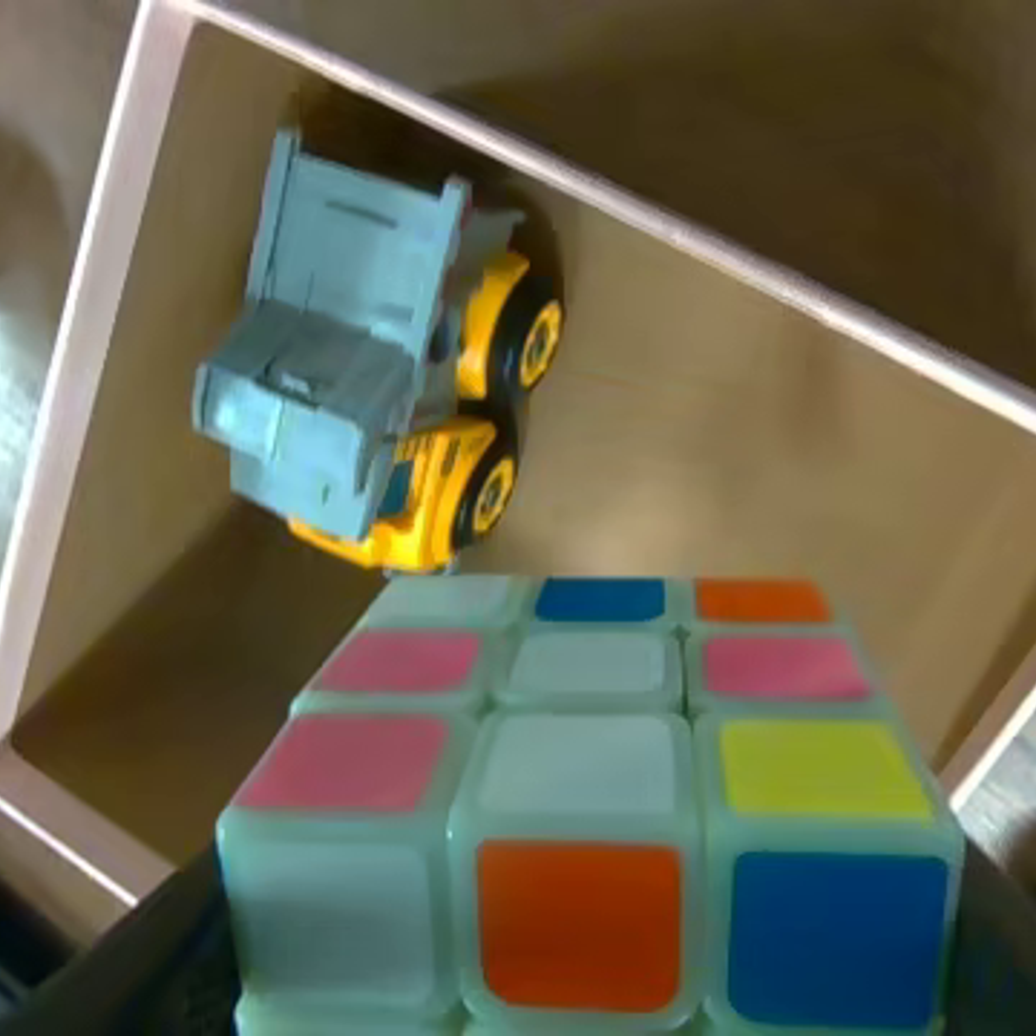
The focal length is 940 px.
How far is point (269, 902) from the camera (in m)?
0.073
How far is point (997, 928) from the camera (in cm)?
7.6
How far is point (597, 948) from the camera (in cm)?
7.1
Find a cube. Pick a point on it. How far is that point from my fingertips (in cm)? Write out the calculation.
Where the fingertips would meet: pixel (542, 857), depth ≈ 9.5 cm
Cube: pixel (542, 859), depth ≈ 7.0 cm
Ahead = object depth - fingertip depth = 7.0 - 9.5 = -2.5 cm
Right of the fingertips ≈ 0.0 cm
Down from the fingertips ≈ -0.9 cm
Straight-line distance = √(ahead² + right² + down²) = √((-2.5)² + 0.0² + (-0.9)²) = 2.7 cm
